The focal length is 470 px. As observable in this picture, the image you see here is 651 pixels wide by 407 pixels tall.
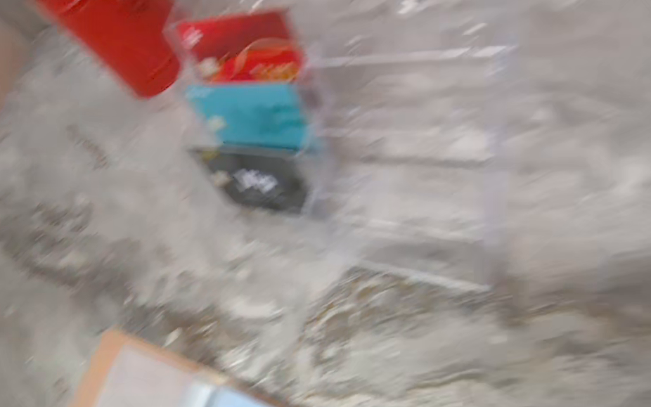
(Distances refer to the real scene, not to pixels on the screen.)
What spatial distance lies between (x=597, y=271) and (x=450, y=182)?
88mm

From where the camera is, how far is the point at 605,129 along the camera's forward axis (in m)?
0.245

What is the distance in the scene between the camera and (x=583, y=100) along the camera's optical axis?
0.259 meters

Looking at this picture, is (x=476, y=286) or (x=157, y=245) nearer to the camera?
(x=476, y=286)

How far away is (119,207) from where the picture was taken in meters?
0.422

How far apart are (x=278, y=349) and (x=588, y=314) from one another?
163mm

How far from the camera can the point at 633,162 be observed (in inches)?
9.06

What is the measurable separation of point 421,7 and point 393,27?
2.3cm

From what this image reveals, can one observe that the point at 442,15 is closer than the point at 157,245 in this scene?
Yes

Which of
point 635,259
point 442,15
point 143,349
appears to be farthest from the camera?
point 442,15

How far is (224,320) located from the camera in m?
0.301

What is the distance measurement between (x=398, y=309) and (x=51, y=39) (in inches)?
26.97

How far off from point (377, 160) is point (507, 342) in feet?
0.444

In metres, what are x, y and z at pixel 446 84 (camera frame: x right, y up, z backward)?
(0.076, 0.068, -0.310)

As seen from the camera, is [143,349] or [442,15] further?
[442,15]

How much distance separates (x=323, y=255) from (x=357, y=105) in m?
0.107

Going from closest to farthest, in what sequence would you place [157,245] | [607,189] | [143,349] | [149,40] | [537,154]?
[607,189] < [537,154] < [143,349] < [157,245] < [149,40]

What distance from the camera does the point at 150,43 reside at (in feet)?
1.456

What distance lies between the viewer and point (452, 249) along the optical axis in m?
0.251

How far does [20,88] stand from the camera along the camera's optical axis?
67.7 cm

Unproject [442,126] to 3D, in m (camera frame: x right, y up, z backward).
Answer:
(0.071, 0.042, -0.296)

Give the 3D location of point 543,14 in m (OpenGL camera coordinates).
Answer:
(0.131, 0.103, -0.301)

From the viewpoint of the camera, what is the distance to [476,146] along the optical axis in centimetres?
27.6
